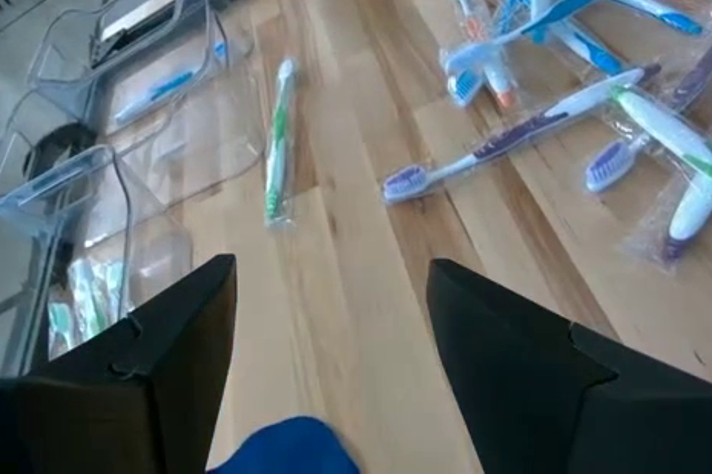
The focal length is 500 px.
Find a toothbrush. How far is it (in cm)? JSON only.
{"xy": [413, 181], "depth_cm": 34.1}
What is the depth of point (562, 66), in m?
0.34
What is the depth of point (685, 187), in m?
0.26
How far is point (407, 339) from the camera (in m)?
0.29
